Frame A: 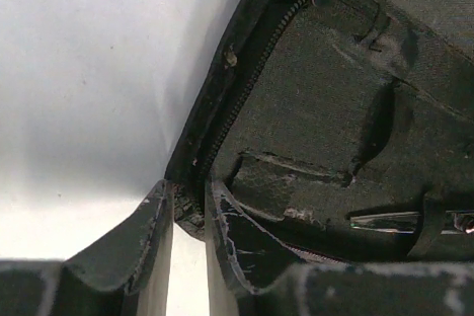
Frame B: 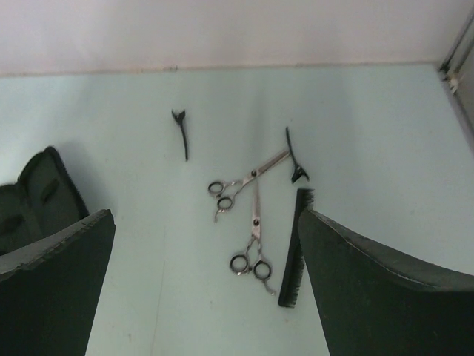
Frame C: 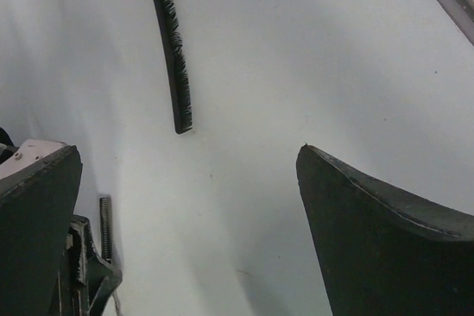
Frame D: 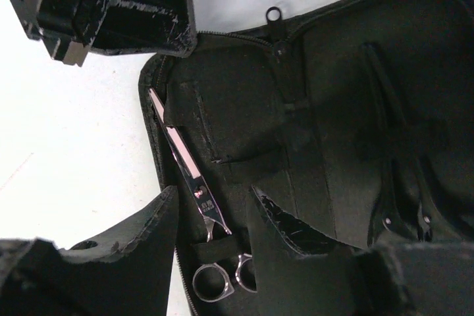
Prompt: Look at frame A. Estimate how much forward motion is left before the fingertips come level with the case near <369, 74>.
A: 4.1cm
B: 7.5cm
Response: A

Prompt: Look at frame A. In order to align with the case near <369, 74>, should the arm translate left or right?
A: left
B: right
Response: B

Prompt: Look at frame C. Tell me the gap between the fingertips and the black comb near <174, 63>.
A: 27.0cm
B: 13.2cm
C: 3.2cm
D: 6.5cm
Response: A

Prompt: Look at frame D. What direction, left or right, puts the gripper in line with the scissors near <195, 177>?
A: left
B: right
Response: A

